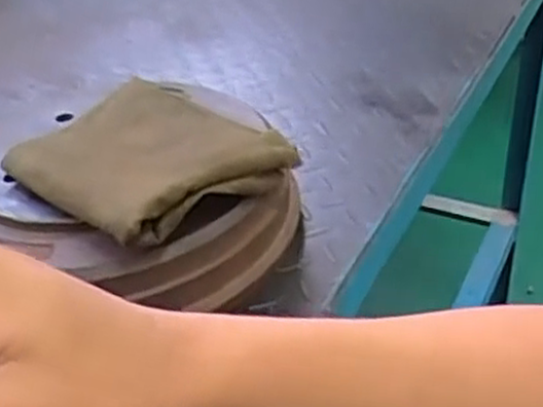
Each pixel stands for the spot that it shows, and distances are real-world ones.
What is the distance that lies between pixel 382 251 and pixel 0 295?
33.5cm

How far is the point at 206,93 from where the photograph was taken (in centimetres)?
61.6

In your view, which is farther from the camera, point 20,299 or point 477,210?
point 477,210

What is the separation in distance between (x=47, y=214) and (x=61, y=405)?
265 mm

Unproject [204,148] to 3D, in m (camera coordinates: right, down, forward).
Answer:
(-0.041, -0.033, 0.478)

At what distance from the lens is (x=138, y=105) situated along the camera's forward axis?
0.536 metres

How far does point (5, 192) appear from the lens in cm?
51.1

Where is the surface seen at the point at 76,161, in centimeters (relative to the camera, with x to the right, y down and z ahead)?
(-11.8, -2.5, 48.7)

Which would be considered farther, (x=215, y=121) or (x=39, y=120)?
(x=39, y=120)

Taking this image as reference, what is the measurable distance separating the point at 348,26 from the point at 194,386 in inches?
24.10

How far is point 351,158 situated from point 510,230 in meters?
0.722

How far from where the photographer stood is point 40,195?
19.44 inches

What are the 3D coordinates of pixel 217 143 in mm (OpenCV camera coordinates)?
(-33, -37, 483)

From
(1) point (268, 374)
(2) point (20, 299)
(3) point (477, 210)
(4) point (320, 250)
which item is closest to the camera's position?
(2) point (20, 299)

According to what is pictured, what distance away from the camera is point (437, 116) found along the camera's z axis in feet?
2.268

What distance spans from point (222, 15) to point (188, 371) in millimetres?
720

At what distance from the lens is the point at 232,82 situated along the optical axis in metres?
0.784

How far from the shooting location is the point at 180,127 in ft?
1.676

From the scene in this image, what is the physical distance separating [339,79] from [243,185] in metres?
0.311

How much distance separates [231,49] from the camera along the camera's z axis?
852 millimetres

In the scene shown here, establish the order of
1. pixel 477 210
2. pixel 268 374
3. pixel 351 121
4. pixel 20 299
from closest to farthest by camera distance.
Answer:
pixel 20 299
pixel 268 374
pixel 351 121
pixel 477 210

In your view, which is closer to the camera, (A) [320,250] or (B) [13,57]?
(A) [320,250]

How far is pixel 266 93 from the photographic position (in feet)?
2.459
